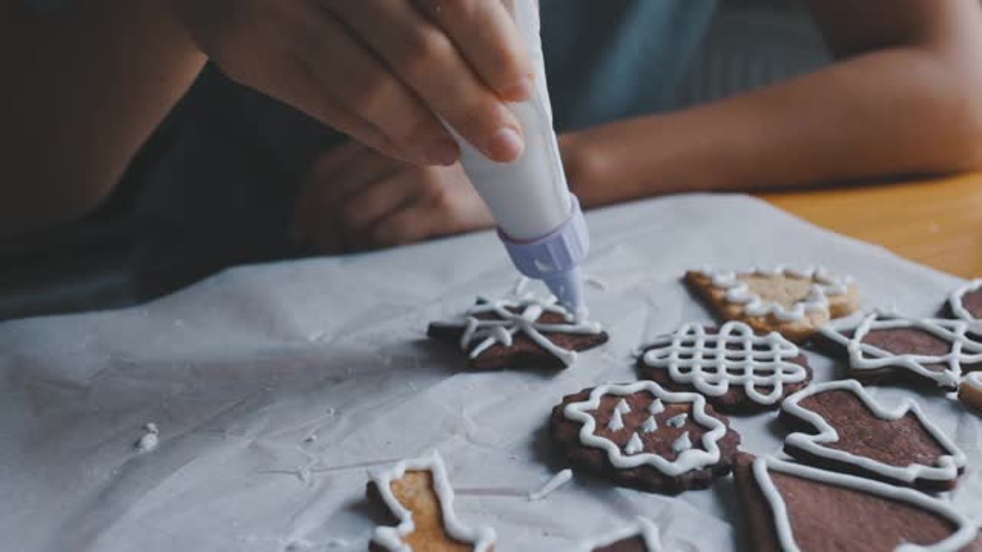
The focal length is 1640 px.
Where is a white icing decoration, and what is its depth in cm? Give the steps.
Position in the image: (881, 413)
Opposite edges: (781, 407), (964, 466)
Apparent size = √((964 − 781)² + (466 − 407)²) = 192 px
Actual size ≈ 6.6 cm
Distance = focal length × actual size / apparent size = 1640 × 6.6 / 192 = 56.4 cm
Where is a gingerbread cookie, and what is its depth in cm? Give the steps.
Position in the image: (645, 436)
Opposite edges: (550, 420), (735, 451)
Apparent size = √((735 − 550)² + (451 − 420)²) = 188 px
Actual size ≈ 6.6 cm
Distance = focal length × actual size / apparent size = 1640 × 6.6 / 188 = 57.6 cm
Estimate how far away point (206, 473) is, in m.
0.58
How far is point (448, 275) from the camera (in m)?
0.74
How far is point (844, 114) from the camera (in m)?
0.84
